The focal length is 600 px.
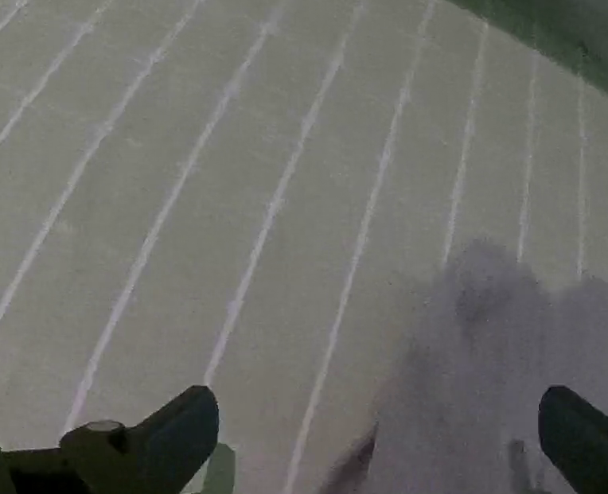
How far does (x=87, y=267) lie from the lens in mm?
178

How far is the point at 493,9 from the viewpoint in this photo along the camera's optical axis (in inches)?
12.51

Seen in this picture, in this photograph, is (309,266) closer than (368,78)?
Yes

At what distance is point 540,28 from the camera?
32.9 cm

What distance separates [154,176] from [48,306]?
0.058 metres

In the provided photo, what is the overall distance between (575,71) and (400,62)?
0.135 m

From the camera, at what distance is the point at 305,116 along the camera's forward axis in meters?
0.232

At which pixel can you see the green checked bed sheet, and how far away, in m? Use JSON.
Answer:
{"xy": [101, 153], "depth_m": 0.196}

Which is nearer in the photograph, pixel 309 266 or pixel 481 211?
pixel 309 266

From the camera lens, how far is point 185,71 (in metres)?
0.223

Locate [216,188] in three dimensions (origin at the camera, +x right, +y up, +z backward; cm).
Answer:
(-3.1, 2.0, -20.5)

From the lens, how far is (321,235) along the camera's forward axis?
21.0 cm

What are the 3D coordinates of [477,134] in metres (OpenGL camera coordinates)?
(0.080, 0.053, -0.262)

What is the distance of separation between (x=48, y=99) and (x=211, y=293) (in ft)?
0.310

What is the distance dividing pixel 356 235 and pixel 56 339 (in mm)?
111

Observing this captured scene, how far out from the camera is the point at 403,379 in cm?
19.3

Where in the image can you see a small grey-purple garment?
[505, 394]

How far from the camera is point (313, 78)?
0.243m
